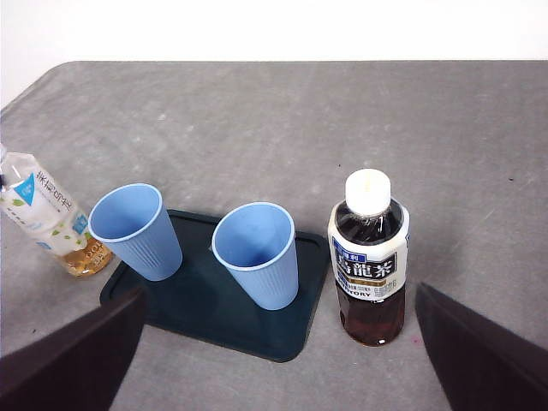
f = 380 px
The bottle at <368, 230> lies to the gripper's right.
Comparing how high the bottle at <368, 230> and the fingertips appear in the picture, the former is higher.
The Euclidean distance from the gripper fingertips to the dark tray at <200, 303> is 352 mm.
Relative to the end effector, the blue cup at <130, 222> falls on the left.
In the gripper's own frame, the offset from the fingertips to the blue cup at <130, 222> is 181 mm to the left, 117 mm down and 324 mm forward.
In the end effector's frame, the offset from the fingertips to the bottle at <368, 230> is 62 mm to the right, 44 mm down and 144 mm forward.
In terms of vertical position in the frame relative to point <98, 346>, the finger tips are further up.
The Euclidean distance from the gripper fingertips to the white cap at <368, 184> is 159 mm.
